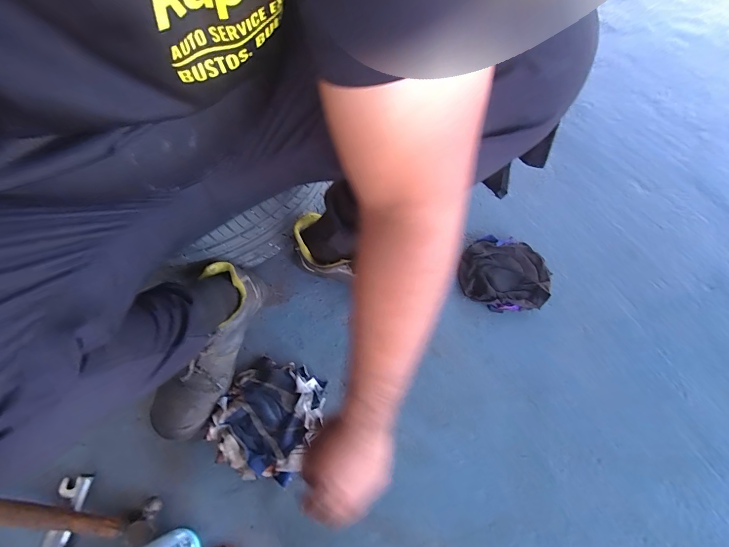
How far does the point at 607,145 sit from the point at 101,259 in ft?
3.21

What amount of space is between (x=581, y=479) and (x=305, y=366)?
46.5 centimetres

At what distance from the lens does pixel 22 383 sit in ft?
0.76

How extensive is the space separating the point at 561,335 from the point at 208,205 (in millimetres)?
605

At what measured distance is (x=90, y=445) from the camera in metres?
0.54

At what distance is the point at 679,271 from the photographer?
0.66m

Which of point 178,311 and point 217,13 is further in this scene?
point 178,311

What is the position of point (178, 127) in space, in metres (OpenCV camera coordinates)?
(-0.137, -0.107, 0.244)

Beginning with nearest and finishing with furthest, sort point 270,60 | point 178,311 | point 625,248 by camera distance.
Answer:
point 270,60 → point 178,311 → point 625,248

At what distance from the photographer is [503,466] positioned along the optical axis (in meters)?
0.52

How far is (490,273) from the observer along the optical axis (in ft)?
2.07

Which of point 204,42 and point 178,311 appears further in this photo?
point 178,311

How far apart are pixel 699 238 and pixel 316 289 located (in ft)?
2.65

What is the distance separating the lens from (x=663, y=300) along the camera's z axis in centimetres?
63.0

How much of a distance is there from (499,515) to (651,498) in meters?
0.24

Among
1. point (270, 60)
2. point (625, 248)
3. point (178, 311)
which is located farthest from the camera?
point (625, 248)

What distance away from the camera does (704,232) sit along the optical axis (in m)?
0.71

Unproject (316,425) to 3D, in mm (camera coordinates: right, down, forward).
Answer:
(-77, 247, 541)

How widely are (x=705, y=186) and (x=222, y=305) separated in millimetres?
1043

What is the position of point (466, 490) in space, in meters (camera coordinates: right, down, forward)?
(0.156, 0.331, 0.507)

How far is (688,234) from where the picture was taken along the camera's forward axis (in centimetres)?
70.6

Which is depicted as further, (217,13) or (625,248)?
(625,248)

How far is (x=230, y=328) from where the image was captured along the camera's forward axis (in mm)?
520
